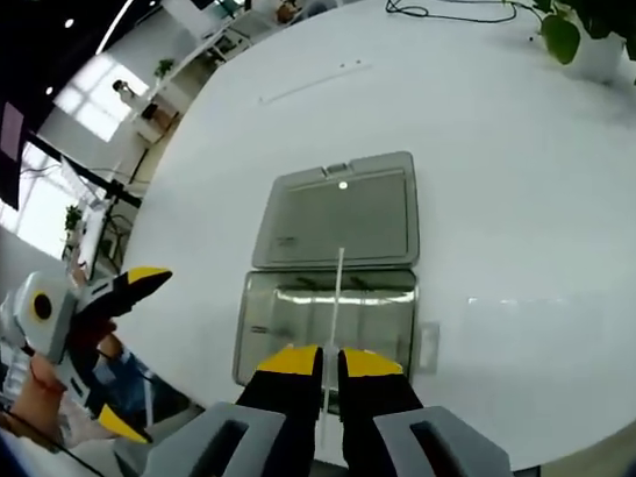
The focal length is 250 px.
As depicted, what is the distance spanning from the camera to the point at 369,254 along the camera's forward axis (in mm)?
202

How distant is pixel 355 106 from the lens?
0.33m

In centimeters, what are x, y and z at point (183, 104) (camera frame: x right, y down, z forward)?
(-212.8, -207.9, 300.1)

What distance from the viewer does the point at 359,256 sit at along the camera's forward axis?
20.6 centimetres

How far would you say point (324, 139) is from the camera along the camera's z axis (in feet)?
1.07

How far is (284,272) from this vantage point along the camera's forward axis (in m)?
0.23

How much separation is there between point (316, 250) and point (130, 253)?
63.4 cm

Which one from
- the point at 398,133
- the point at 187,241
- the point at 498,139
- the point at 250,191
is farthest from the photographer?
the point at 187,241

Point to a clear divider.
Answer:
(336, 301)

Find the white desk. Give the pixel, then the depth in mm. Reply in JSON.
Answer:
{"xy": [515, 186], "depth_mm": 180}

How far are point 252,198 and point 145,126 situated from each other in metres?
4.49

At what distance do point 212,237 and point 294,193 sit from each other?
6.91 inches

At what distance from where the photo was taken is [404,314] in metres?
0.20

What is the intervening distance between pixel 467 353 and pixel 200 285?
0.35 meters

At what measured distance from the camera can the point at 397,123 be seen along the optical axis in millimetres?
277

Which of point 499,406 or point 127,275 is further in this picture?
point 127,275

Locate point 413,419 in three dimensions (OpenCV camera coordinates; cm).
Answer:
(2.6, 5.0, 5.1)

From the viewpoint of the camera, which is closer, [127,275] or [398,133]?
[127,275]

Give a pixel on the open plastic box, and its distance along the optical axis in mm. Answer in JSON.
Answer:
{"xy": [262, 328], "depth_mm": 242}

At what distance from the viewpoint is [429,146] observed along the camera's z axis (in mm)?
244
